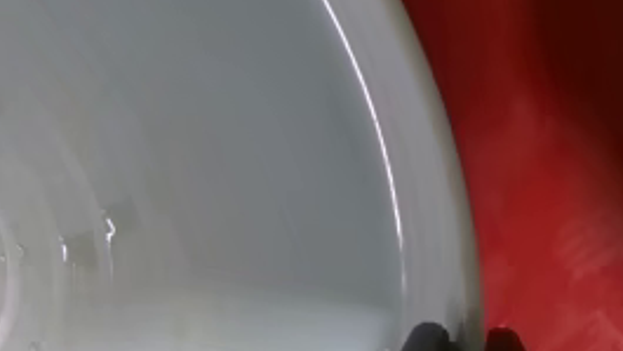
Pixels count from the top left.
What's the distance to the surface at (175, 246) from the camera position? 11.5 centimeters
What distance separates the surface at (240, 116) from the camera? 10.5 centimeters
Quick one: depth of the surface at (407, 177)? 10.2 centimeters
Is the surface at (570, 166) less than 4 centimeters from the camera? Yes or no? no
Can you tell how far the surface at (149, 85) is from the camera? 10.8 centimeters
what is distance of the surface at (520, 316) to the camera 10.6 centimeters
Distance from the surface at (149, 85) to the surface at (520, 316)? 6.0 centimeters
In this picture, how far from the camera is the surface at (389, 151)? 10.1 centimeters
